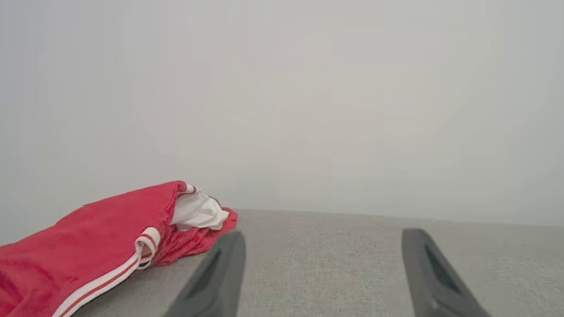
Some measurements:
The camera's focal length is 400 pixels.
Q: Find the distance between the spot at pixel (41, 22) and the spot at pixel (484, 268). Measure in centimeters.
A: Around 61.2 centimeters.
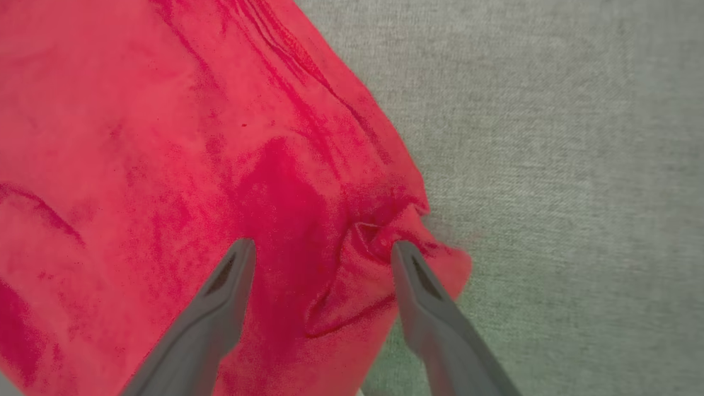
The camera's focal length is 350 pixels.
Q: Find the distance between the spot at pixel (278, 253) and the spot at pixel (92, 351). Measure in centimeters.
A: Around 9.1 centimeters.
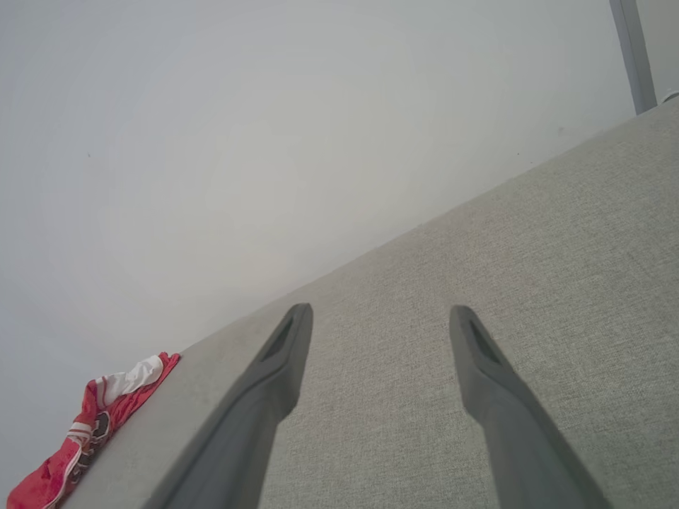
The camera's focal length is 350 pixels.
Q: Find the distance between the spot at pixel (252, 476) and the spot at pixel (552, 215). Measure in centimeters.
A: Around 28.8 centimeters.
